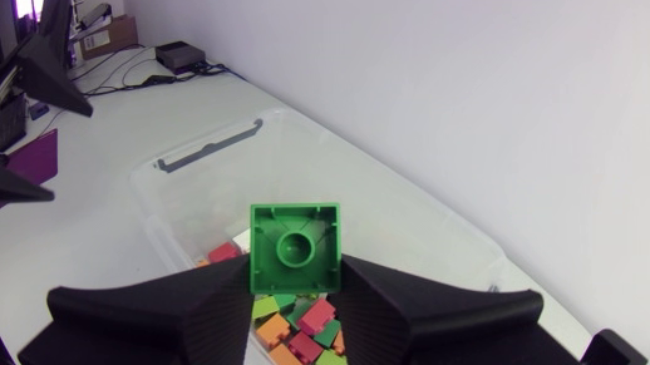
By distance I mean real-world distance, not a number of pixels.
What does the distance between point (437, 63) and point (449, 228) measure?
0.30 metres

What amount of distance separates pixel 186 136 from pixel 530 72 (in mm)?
631

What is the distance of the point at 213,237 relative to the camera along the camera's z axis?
12.66 inches

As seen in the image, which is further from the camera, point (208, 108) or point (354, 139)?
point (208, 108)

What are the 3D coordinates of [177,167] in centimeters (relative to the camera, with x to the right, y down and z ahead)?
(-13.7, -1.4, 24.1)

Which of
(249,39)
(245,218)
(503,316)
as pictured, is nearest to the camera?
(503,316)

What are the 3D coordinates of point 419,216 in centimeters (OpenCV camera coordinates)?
(8.2, 2.9, 23.6)

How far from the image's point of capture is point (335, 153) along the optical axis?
0.911 ft

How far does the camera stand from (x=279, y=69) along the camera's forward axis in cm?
67.2

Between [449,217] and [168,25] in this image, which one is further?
[168,25]

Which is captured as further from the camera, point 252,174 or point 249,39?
point 249,39

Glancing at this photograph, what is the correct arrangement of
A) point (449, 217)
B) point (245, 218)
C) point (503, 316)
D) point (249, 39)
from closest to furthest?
point (503, 316) < point (449, 217) < point (245, 218) < point (249, 39)

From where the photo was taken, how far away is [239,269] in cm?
7.4

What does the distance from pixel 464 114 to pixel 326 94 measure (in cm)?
30.3

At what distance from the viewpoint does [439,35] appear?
0.37 metres

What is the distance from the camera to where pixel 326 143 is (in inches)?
11.04

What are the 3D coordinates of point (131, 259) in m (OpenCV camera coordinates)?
(-0.266, 0.107, 0.319)

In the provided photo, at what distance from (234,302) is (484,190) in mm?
467

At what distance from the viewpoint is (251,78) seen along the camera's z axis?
76.9 cm

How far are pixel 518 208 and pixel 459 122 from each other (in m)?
0.17

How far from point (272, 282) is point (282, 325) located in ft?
0.70

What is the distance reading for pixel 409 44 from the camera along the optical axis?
1.370 ft

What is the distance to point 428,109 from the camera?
0.45 metres
